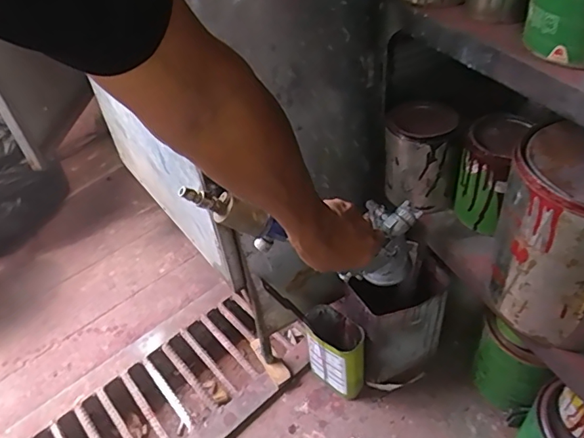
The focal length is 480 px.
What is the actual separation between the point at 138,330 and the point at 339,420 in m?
0.515

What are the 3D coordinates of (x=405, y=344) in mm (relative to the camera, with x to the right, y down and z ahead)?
(211, 231, 891)

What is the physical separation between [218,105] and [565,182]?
1.100ft

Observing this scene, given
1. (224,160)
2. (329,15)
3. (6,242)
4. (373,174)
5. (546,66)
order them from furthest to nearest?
(6,242)
(373,174)
(329,15)
(546,66)
(224,160)

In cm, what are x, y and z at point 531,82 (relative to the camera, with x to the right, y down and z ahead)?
(20.9, -11.9, 40.6)

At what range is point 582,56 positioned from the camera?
382 mm

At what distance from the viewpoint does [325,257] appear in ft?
1.715

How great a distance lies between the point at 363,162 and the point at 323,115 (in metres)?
0.121

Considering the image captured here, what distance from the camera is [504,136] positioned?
608 mm

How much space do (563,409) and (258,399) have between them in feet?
1.758

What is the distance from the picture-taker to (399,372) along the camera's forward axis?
3.188 ft

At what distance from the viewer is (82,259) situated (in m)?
1.389

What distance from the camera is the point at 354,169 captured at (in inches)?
31.02

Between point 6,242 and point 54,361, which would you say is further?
point 6,242

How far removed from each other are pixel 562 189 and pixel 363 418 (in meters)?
0.651

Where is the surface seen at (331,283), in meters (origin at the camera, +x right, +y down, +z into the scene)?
(0.076, 0.122, 0.915)

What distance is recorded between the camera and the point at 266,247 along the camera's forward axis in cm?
56.3

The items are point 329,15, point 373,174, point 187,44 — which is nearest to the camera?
point 187,44

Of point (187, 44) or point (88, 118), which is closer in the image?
point (187, 44)

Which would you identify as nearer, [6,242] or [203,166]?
[203,166]

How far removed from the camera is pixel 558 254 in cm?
45.2

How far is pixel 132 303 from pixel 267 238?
2.630 ft

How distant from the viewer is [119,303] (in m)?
1.247
